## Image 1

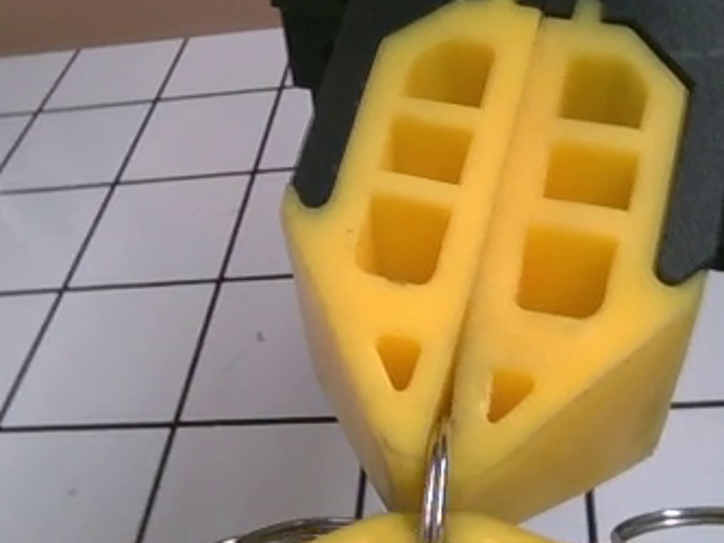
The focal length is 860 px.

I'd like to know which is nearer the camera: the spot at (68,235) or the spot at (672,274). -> the spot at (672,274)
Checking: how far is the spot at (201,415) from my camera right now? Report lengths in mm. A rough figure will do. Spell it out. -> four hundred thirty-nine millimetres
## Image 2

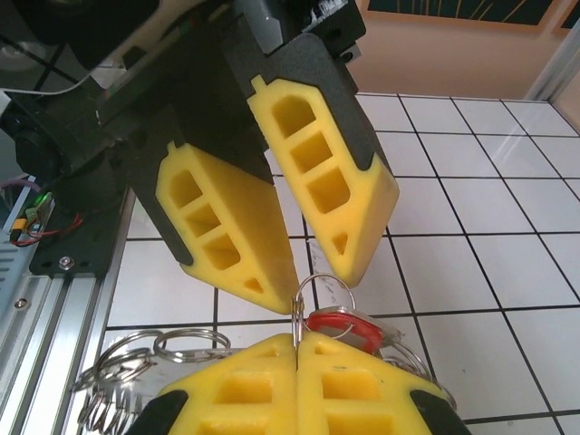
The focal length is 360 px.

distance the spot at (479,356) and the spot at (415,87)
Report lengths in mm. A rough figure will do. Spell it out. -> five hundred eleven millimetres
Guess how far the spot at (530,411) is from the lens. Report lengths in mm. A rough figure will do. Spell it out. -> three hundred seventeen millimetres
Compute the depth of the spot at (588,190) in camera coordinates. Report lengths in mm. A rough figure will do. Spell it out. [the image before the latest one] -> one hundred five millimetres
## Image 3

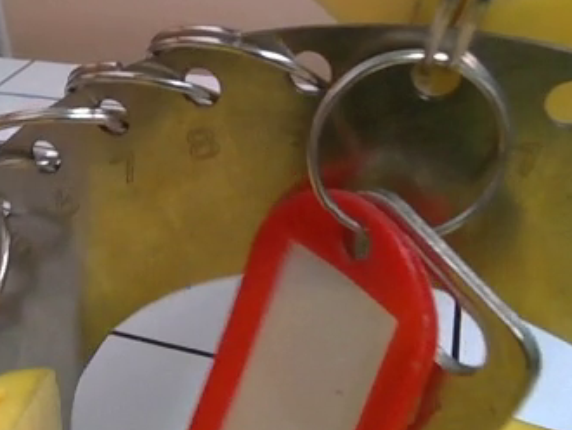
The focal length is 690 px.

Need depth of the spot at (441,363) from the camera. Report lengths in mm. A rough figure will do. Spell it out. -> sixty-six millimetres
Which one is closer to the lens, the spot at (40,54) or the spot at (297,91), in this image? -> the spot at (297,91)
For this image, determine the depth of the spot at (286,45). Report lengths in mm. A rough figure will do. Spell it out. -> sixty-eight millimetres
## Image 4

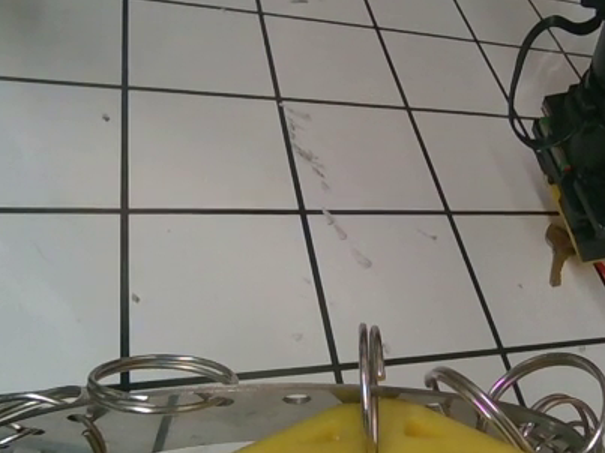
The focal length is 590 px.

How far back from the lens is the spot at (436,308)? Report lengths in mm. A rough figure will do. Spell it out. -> three hundred thirty-six millimetres
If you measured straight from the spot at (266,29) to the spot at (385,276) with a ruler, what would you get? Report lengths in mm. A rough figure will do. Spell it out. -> two hundred thirty millimetres
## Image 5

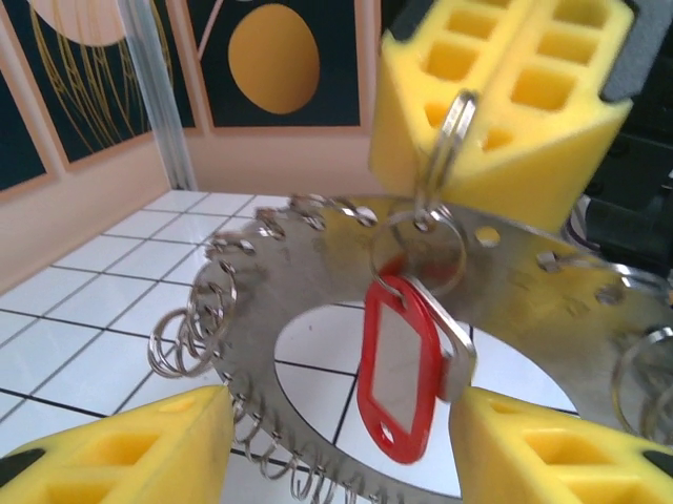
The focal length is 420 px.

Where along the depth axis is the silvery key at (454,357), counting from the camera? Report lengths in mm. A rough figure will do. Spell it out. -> seventy-eight millimetres
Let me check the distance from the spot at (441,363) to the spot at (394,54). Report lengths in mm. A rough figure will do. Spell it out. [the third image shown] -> twenty-eight millimetres
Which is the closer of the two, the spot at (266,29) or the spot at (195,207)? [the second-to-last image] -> the spot at (195,207)
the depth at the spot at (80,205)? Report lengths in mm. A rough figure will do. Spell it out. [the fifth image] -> seven hundred millimetres
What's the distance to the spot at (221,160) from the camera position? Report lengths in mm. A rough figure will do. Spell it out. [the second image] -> one hundred twenty-four millimetres
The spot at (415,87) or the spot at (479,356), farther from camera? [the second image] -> the spot at (415,87)
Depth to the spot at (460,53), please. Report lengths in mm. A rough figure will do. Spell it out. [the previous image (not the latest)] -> five hundred nine millimetres
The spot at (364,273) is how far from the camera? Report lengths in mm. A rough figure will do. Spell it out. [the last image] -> eighty-nine millimetres
